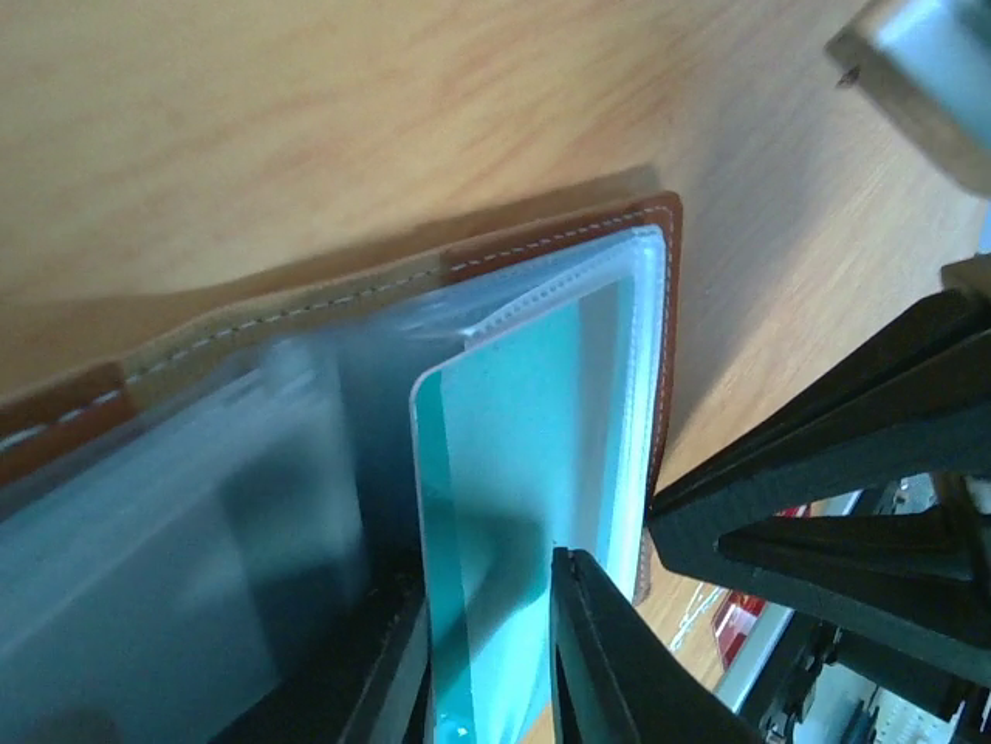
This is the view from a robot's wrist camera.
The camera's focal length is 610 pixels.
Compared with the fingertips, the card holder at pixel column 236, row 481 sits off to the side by 0.03 m left.
